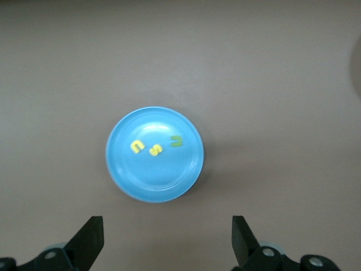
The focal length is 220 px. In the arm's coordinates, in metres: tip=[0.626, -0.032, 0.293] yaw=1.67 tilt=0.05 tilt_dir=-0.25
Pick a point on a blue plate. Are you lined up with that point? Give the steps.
Blue plate: pixel (158, 177)
Going straight down, the gripper lands at: (179, 148)
Gap right in the picture ≈ -0.047 m
Gap up in the picture ≈ -0.061 m
Picture right, in the arm's axes = (cos(yaw), sin(yaw)) = (cos(1.67), sin(1.67)) = (-0.099, 0.995)
Picture up, in the arm's axes = (-sin(yaw), cos(yaw)) = (-0.995, -0.099)
Move = gap right × picture right + gap up × picture up = -0.047 × (-0.099, 0.995) + (-0.061) × (-0.995, -0.099) = (0.065, -0.041) m
Target = tip + move = (0.626, -0.032) + (0.065, -0.041) = (0.691, -0.073) m
Length of the move = √(0.065² + (-0.041)²) = 0.077 m
Lined up (within 0.02 m)? 0.077 ≥ 0.02, so no
